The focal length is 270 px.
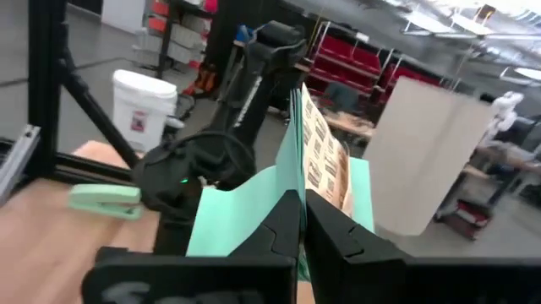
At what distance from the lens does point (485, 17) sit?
415.7 cm

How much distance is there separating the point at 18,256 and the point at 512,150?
13.019ft

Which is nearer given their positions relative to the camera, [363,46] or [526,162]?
[526,162]

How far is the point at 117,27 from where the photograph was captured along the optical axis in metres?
5.17

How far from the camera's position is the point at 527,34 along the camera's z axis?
413.1 cm

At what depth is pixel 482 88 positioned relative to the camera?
452.5 centimetres

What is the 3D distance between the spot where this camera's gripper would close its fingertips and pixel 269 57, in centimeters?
37.3

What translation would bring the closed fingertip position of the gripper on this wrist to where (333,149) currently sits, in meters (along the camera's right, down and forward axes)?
(0.020, -0.021, 0.025)

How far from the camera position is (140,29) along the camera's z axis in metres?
2.21

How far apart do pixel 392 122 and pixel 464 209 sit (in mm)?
3452

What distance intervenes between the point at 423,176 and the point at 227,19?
3761mm

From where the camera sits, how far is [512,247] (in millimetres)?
3198

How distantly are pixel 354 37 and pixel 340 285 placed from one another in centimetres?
459.2

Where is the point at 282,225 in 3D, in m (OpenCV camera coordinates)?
(0.003, 0.019, 0.074)

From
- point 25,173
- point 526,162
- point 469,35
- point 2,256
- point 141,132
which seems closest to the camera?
point 2,256

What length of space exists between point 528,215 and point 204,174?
625.7cm

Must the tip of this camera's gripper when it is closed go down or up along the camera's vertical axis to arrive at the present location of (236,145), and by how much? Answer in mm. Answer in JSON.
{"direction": "up", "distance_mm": 30}

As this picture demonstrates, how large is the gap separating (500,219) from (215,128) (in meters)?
5.01

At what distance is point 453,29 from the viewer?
4286 millimetres

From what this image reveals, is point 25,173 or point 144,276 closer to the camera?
point 144,276

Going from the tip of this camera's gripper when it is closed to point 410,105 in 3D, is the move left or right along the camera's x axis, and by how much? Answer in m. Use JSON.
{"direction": "right", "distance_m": 0.212}

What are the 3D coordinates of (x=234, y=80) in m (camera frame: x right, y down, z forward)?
(-0.059, -0.115, 0.433)

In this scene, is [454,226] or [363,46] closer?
[454,226]

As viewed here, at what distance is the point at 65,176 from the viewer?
530 millimetres

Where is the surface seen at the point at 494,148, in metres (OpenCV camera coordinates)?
(2.395, -0.055, 2.919)

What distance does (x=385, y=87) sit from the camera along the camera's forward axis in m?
4.35

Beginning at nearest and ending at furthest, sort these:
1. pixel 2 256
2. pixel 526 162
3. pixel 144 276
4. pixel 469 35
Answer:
1. pixel 144 276
2. pixel 2 256
3. pixel 526 162
4. pixel 469 35
